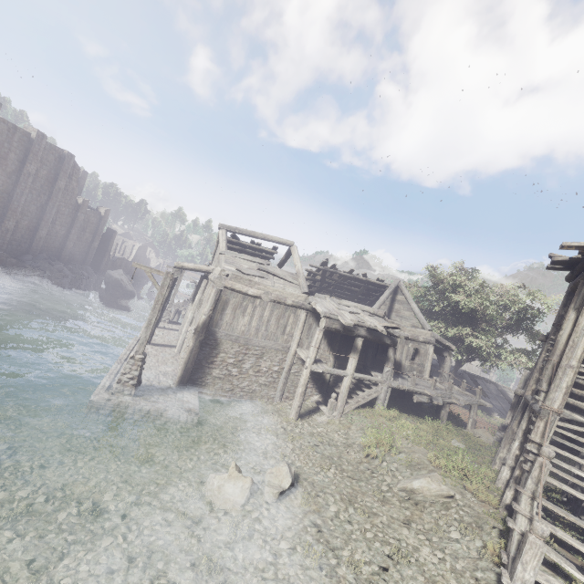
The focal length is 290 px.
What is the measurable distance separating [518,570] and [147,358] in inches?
635

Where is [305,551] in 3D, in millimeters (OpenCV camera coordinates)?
(293, 5744, 6461)

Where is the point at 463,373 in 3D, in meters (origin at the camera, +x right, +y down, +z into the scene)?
(19.63, 9.37, 33.50)

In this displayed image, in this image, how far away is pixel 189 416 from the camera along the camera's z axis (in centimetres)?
1184

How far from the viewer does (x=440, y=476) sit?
32.2 feet

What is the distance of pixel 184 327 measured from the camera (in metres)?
18.5

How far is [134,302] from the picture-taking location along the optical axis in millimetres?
38875

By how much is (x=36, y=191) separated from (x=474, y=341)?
44.3 metres

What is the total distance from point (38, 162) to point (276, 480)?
38217mm

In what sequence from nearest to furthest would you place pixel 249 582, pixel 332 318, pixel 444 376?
1. pixel 249 582
2. pixel 332 318
3. pixel 444 376

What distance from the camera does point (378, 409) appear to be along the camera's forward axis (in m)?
15.4

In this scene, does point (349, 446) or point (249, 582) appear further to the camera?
point (349, 446)

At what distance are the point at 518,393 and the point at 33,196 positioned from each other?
145ft

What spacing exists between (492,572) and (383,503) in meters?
2.85

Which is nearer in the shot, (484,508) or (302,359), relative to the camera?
(484,508)

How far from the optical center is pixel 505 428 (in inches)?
706

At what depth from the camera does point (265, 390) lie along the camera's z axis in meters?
15.7

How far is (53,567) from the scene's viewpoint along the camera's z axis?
17.5 feet

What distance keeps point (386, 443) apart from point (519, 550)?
6.10m

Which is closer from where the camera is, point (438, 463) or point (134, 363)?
point (438, 463)

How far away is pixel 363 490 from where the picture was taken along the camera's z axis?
30.7ft

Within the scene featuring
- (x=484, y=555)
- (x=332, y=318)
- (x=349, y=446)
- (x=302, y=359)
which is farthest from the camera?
(x=302, y=359)

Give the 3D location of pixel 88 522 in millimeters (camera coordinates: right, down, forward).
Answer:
(-4466, 5046, 6395)
